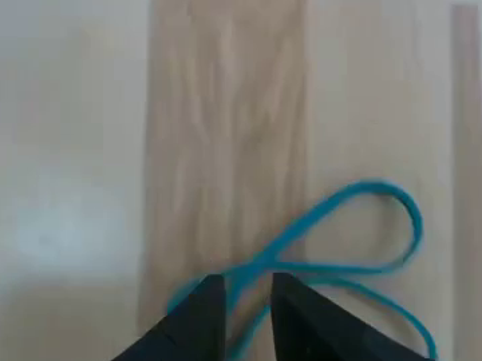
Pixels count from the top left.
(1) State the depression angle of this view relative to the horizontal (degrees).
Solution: 79
